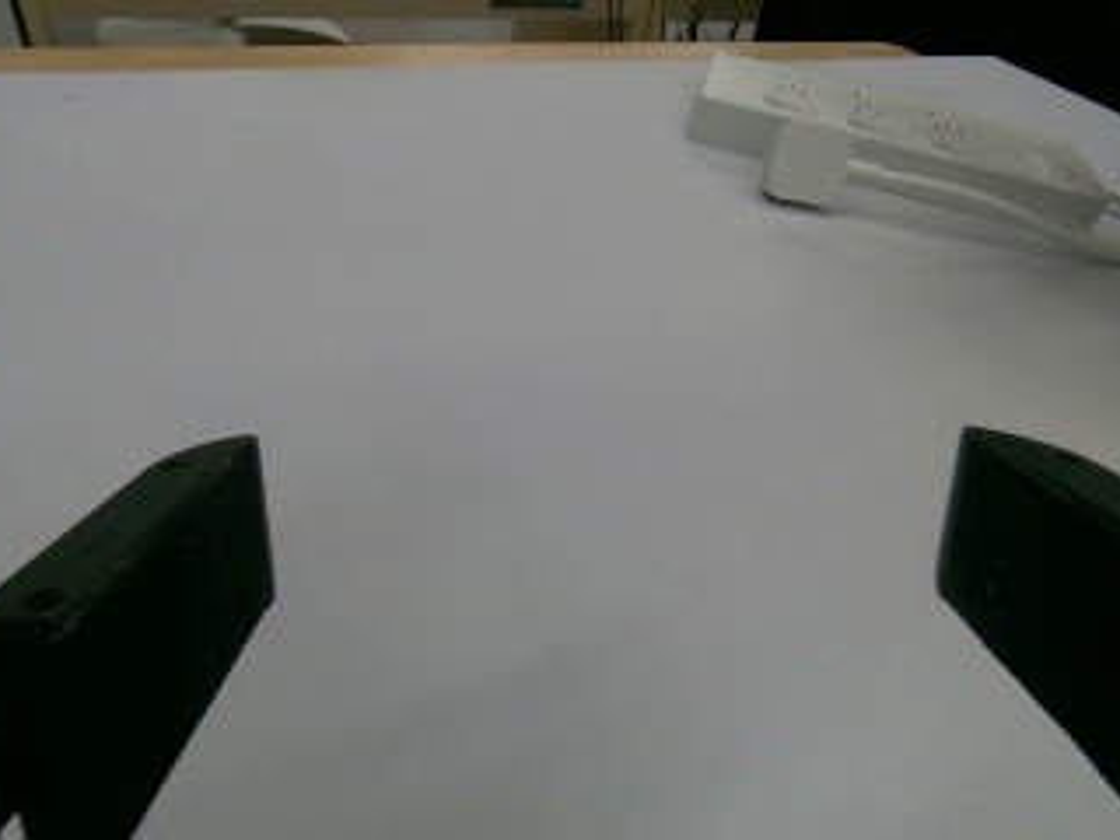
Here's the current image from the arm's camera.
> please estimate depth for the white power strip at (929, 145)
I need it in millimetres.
~394 millimetres
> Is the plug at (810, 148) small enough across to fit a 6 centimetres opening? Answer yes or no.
yes
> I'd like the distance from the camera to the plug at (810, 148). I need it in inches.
~14.1 inches
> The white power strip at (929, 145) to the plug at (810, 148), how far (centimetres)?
~8.5 centimetres
